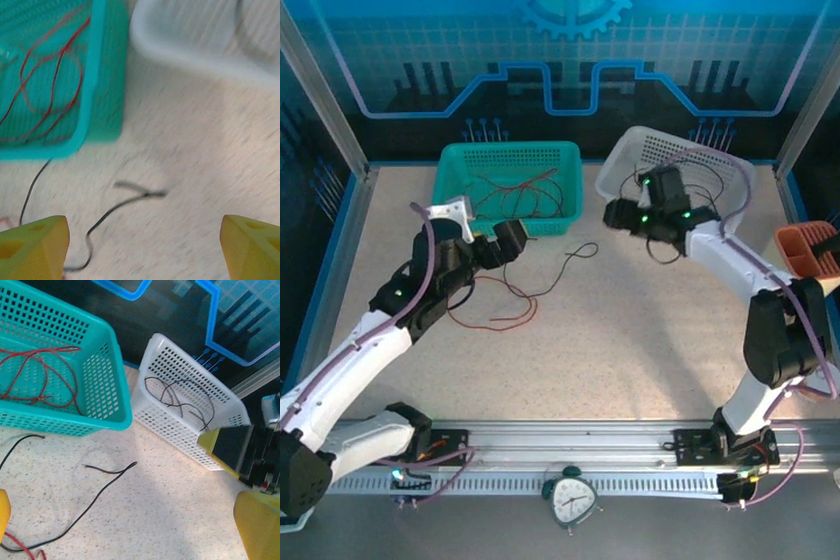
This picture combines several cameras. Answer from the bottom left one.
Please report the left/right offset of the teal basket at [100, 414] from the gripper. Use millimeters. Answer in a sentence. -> The left-right offset of the teal basket at [100, 414] with respect to the end effector is 38 millimeters to the left.
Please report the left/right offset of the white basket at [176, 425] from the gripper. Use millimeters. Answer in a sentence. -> The left-right offset of the white basket at [176, 425] with respect to the end effector is 113 millimeters to the right.
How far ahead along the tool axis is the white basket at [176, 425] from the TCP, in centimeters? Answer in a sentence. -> In the gripper's forward direction, the gap from the tips to the white basket at [176, 425] measures 34.6 centimeters.
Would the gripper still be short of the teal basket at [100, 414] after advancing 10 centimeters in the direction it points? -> Yep.
